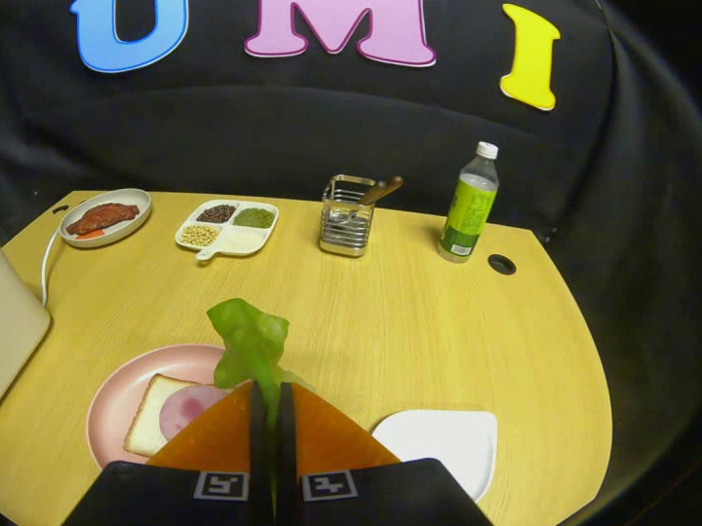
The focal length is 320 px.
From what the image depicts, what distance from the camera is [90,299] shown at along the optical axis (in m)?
0.33

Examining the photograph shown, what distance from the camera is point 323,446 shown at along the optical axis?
87mm

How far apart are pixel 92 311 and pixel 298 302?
28.3cm

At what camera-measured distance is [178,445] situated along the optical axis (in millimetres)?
75

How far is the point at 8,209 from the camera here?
526mm

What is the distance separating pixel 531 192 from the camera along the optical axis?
0.72 m

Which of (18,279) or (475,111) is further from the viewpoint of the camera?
(475,111)

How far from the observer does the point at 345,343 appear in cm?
35.5

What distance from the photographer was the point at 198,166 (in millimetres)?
604

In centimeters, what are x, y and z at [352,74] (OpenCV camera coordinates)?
(2.6, -40.1, 50.3)

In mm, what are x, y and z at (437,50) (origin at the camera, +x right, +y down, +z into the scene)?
(201, -462, 472)

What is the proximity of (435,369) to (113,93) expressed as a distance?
2.689 ft

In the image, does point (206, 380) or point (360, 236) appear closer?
point (206, 380)

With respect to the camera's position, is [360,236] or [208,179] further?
[208,179]

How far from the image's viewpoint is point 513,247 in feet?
1.91

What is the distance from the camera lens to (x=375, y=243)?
0.53 metres

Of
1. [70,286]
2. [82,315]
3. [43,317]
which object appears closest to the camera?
[43,317]

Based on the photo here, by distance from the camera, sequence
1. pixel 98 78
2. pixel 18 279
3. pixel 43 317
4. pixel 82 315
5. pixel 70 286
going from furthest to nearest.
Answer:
pixel 98 78 → pixel 70 286 → pixel 82 315 → pixel 43 317 → pixel 18 279

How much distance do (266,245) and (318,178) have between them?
247 millimetres

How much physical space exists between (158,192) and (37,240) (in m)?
0.31

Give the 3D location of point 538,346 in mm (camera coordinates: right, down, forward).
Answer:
(272, 128, 380)

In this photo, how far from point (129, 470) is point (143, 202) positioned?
634 mm

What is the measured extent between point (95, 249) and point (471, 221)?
0.62 m
